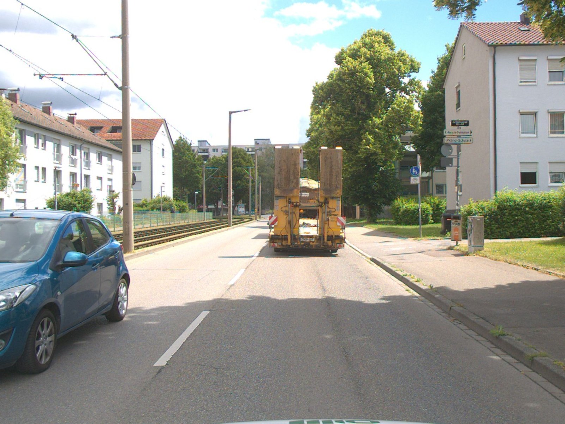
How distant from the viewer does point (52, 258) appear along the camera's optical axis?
6.05 metres

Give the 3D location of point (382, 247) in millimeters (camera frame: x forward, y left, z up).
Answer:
(22454, -3974, -1326)

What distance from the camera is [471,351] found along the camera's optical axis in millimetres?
6140

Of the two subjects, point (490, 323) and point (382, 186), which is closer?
point (490, 323)

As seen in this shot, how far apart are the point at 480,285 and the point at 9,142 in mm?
30100

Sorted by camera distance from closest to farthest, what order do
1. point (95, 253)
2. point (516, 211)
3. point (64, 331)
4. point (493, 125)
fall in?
point (64, 331) → point (95, 253) → point (516, 211) → point (493, 125)

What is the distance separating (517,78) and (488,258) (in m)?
17.7

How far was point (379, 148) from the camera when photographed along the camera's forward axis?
154 ft

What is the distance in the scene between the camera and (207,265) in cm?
1570

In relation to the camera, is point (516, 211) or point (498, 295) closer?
point (498, 295)

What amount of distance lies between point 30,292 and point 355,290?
647cm

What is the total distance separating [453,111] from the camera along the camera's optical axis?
3674 cm

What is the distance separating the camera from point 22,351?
5391 mm

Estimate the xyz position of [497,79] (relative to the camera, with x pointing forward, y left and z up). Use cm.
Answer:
(2938, -1122, 659)

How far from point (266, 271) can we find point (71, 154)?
48.2 metres

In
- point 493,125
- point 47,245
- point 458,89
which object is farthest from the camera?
point 458,89

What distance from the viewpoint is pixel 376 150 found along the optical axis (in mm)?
46439

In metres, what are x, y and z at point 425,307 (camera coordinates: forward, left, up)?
(8.91, -2.26, -1.44)

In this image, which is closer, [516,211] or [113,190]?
[516,211]

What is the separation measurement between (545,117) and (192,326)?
27.1 metres

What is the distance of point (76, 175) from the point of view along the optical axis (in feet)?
191

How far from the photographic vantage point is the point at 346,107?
163ft

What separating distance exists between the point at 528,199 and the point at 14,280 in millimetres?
23919
